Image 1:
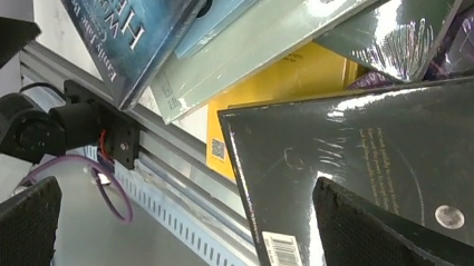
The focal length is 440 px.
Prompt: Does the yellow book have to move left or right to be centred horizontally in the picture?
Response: Left.

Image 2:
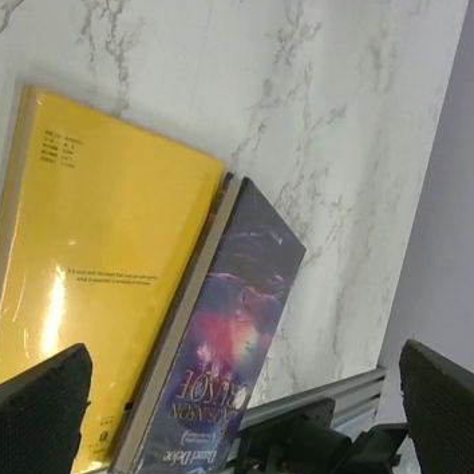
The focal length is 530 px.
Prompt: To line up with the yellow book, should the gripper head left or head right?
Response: Left.

